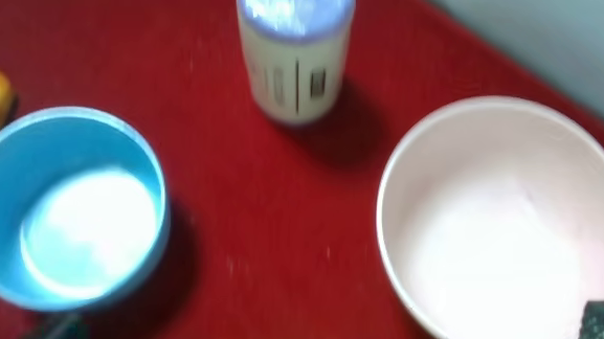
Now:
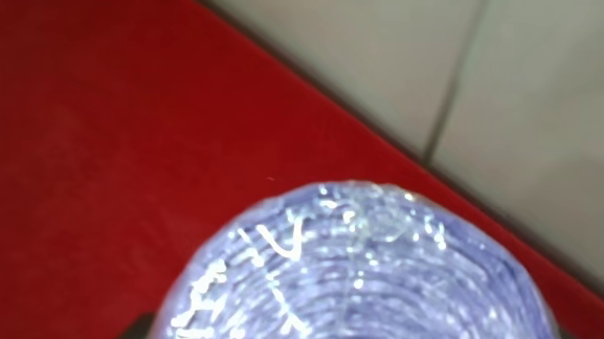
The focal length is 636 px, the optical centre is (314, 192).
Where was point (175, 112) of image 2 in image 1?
out of view
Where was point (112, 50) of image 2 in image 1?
out of view
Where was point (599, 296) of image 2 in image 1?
[465, 34]
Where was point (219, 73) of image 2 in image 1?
out of view
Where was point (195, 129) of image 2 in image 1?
out of view
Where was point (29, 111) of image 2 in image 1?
out of view
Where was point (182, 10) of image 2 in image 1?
out of view
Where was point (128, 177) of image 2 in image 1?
out of view
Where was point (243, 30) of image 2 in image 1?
out of view
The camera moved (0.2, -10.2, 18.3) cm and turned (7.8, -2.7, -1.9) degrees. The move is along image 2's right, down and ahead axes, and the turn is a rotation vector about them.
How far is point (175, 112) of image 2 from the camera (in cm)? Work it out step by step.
Match in image 1: out of view, so can't triangulate
Depth by eye: about 33.2 cm
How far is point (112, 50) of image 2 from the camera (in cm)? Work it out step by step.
Match in image 1: out of view, so can't triangulate
Depth by eye: about 34.6 cm
